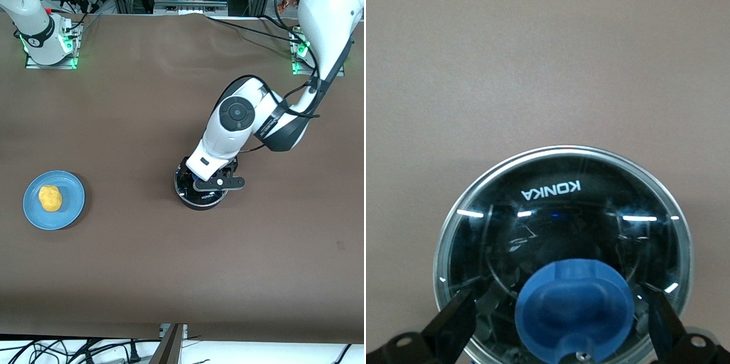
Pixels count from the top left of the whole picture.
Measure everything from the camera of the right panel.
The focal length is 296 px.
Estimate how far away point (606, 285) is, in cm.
15.6
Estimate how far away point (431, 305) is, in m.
0.28
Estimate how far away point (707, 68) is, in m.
0.27
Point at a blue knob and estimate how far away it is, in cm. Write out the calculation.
Position in the image: (573, 312)
Edge pixels: (514, 315), (634, 307)
Apparent size = √((634 − 514)² + (315 − 307)²) = 120 px
Real size ≈ 6.4 cm
Depth = focal length × real size ÷ apparent size = 296 × 6.4 ÷ 120 = 15.8 cm
